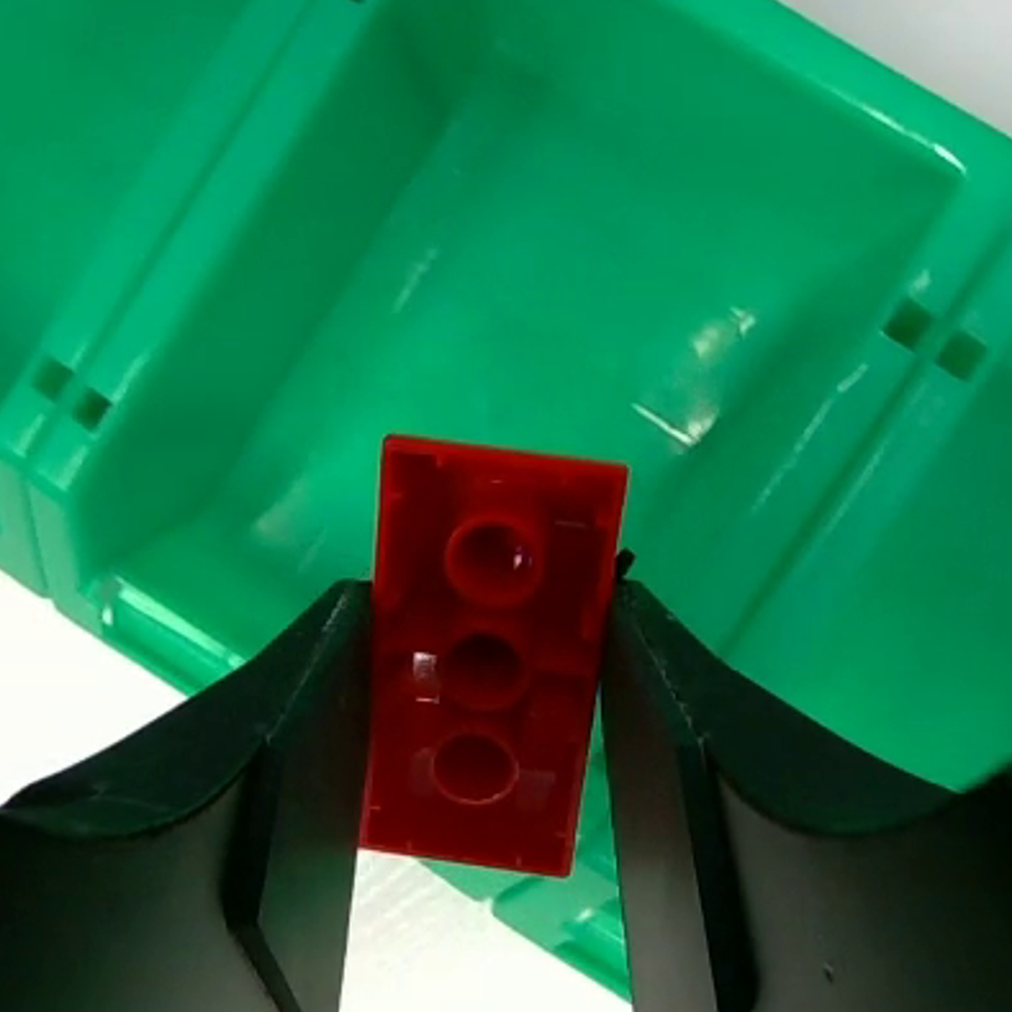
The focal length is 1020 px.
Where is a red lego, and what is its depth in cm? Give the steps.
Position in the image: (481, 651)
Endpoints: (456, 862), (510, 450)
Span in the image = sqrt((510 - 456)^2 + (862 - 450)^2) = 416 px
Physical span ≈ 5.9 cm
Depth = focal length * physical span / span in the image = 1020 * 5.9 / 416 = 14.5 cm
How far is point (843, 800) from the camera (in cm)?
7.0
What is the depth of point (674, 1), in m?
0.169
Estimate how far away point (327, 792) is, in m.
0.105
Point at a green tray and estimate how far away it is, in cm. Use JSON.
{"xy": [520, 286], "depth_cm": 24.7}
